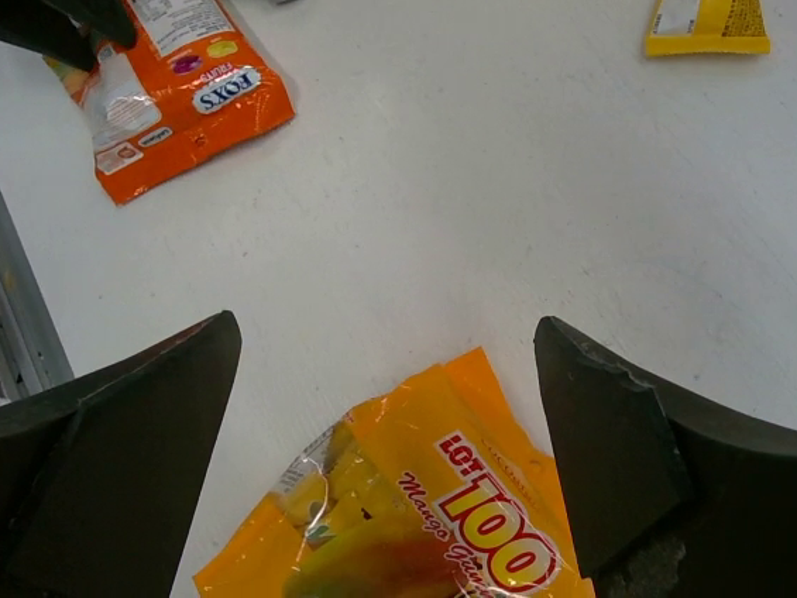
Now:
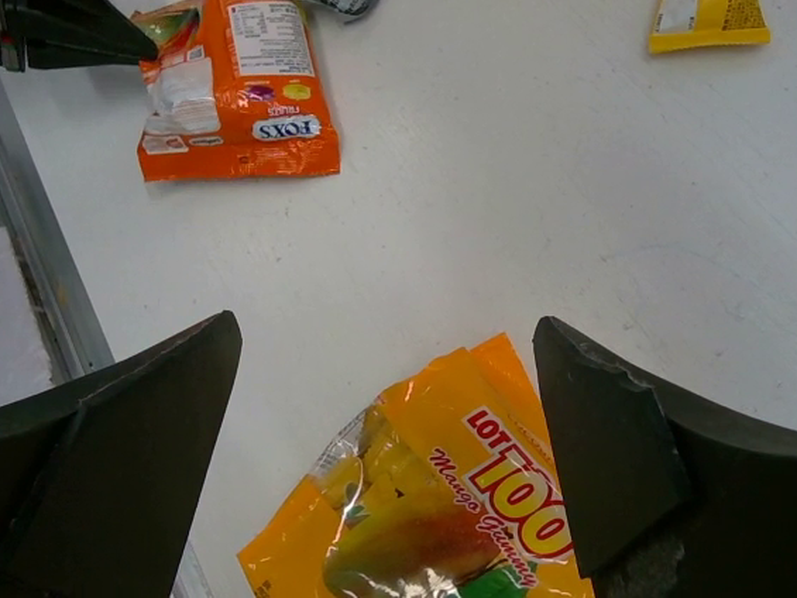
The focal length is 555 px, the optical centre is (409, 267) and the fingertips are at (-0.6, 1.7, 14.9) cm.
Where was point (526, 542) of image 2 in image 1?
[495, 573]
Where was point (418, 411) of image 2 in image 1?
[388, 431]
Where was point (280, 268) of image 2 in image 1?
[246, 263]
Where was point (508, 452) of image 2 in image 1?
[481, 480]
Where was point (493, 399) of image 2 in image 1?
[467, 422]
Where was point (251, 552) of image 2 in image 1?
[208, 574]
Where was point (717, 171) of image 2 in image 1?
[706, 185]
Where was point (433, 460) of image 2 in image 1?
[402, 484]
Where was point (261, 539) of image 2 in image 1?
[219, 560]
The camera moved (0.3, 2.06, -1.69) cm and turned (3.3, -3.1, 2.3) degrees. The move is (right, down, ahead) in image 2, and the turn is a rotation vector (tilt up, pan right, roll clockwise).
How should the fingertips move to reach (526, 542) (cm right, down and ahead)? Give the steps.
Match in image 1: (495, 573)
Lens distortion: small
Corrected for the turn = (495, 573) rotated by (-3.3, 3.1, -2.3) degrees = (543, 615)
Parallax in y = 615 - 542 = 73 px
Pixels from centre = 615 - 267 = 348 px
Depth = (focal length * move down - pixels from centre * move ahead) / parallax = (555 * 2.06 - 348 * (-1.69)) / 73 = (1143.3 - (-588.12)) / 73 = 1731.42 / 73 = 23.7 cm
Right of the camera ≈ 5.0 cm
Down from the camera ≈ 11.9 cm
From the fingertips = (right, down, depth) - fingertips = (5.0, 11.9, 23.7) - (-0.6, 1.7, 14.9) = (5.6, 10.2, 8.8) cm
Is that point where the fingertips would close? no
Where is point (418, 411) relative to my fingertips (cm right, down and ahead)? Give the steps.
Match in image 1: (388, 431)
Lens distortion: small
Corrected for the turn = (388, 431) rotated by (-3.3, 3.1, -2.3) degrees = (425, 466)
Parallax in y = 466 - 411 = 55 px
Pixels from centre = 466 - 267 = 199 px
Depth = (focal length * move down - pixels from centre * move ahead) / parallax = (555 * 2.06 - 199 * (-1.69)) / 55 = (1143.3 - (-336.31)) / 55 = 1479.61 / 55 = 26.9 cm
Right of the camera = (x - centre x) * depth / focal length = (418 - 409) * 26.9 / 555 = 0.4 cm
Down from the camera = (y - centre y) * depth / focal length = (411 - 267) * 26.9 / 555 = 7.0 cm
From the fingertips = (right, down, depth) - fingertips = (0.4, 7.0, 26.9) - (-0.6, 1.7, 14.9) = (1.0, 5.3, 12.0) cm
Is that point where the fingertips would close? no
